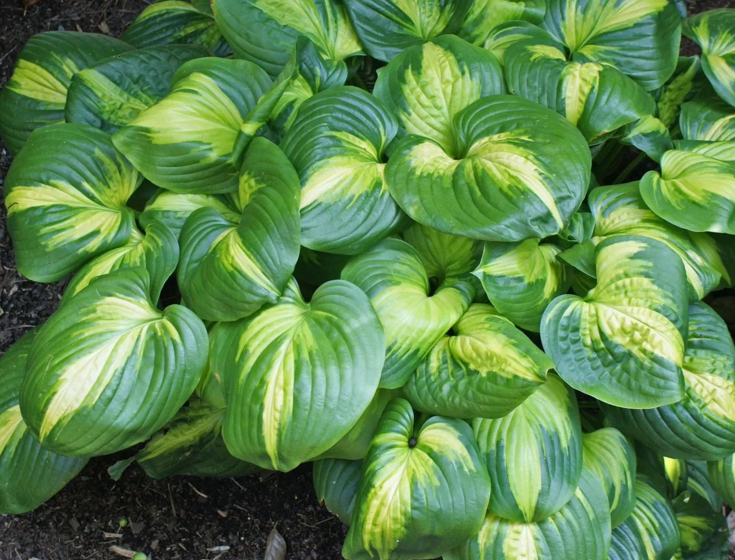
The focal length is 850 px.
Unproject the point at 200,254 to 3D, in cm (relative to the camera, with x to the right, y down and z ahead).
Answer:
(-30, -5, 156)

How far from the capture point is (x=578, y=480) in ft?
4.82

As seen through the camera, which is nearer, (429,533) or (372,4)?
(429,533)

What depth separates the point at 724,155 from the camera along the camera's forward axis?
1675mm

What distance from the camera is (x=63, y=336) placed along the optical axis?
1438mm

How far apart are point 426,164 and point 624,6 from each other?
2.06 feet

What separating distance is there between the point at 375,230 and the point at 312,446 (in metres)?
0.40

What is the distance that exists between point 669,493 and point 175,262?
43.0 inches

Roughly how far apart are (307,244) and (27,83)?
0.80 metres

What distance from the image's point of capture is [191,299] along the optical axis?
1520 millimetres

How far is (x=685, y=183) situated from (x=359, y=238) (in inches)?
24.9

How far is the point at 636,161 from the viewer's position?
1839 millimetres

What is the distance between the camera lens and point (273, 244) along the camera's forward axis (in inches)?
55.9

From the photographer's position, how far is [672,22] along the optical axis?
68.4 inches

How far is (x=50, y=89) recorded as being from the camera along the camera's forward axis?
5.98 feet

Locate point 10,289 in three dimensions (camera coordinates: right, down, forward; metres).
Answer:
(-0.91, 0.02, 2.22)

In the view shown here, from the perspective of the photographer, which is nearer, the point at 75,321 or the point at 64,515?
the point at 75,321

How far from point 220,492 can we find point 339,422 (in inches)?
30.0

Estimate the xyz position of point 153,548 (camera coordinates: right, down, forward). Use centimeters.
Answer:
(-48, 60, 194)

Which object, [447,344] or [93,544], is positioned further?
[93,544]

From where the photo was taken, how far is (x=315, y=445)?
53.1 inches
